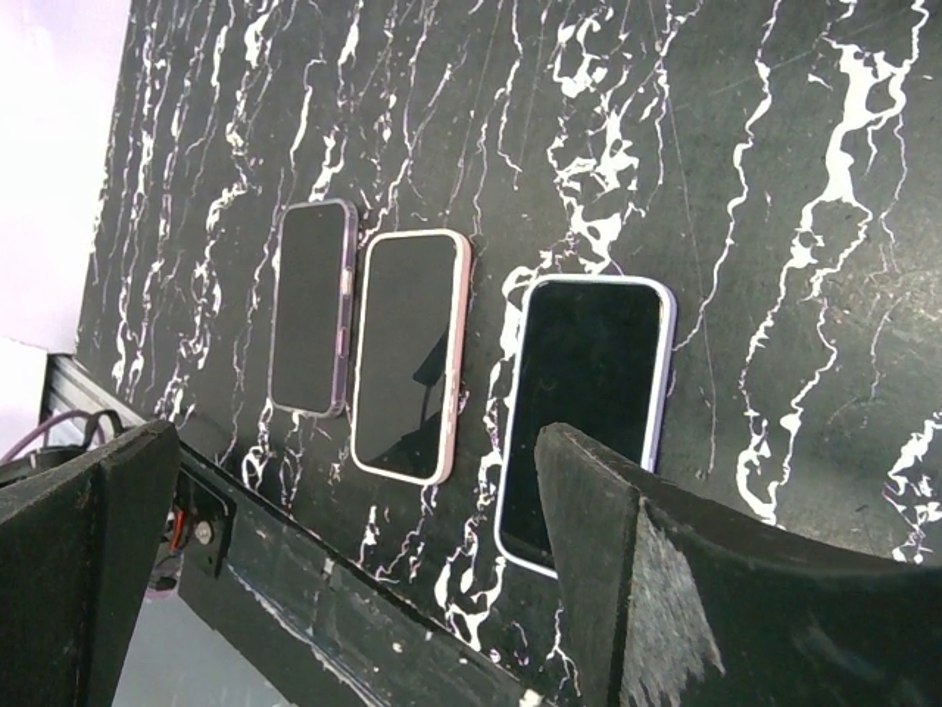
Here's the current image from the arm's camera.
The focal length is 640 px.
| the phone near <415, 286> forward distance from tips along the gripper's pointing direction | 0.200 m |
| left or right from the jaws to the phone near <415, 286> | right |
